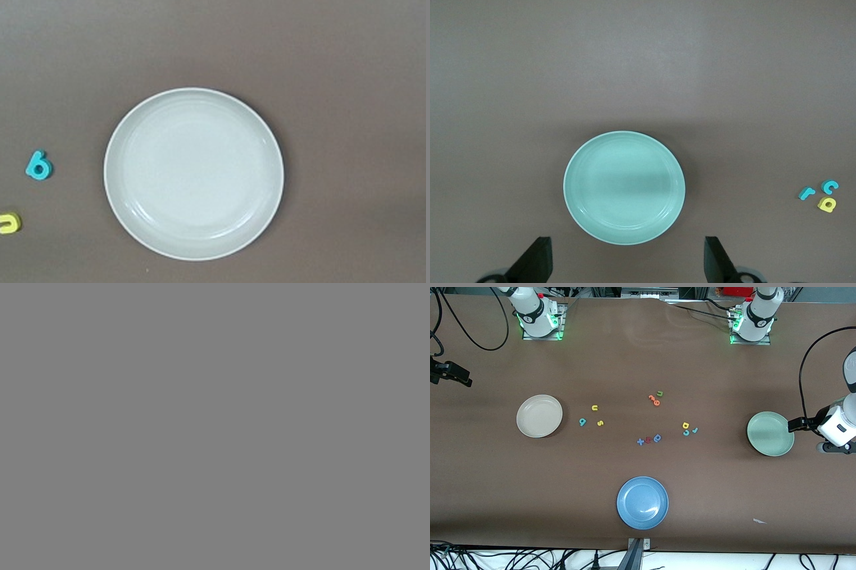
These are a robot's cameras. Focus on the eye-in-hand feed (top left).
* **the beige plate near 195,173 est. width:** 0.200 m
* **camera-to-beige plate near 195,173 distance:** 0.568 m
